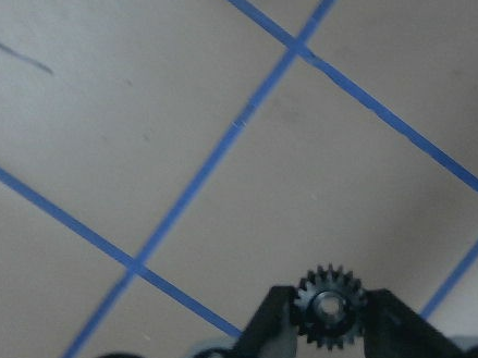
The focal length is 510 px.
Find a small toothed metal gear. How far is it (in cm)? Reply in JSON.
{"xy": [329, 304], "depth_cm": 14.7}
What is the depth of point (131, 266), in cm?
45.0
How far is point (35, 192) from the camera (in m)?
0.437
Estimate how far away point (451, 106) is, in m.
0.443
